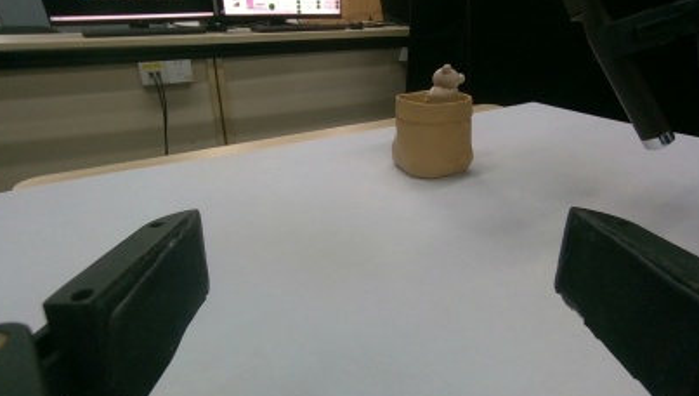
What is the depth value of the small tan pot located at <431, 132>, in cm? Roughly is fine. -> 37
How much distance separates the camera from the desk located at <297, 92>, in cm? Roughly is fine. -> 158
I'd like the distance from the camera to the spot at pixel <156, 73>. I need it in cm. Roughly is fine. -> 129
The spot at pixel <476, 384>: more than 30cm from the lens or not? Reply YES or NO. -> NO.
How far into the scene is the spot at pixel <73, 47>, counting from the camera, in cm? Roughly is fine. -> 114
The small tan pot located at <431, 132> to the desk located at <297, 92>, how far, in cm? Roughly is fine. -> 131
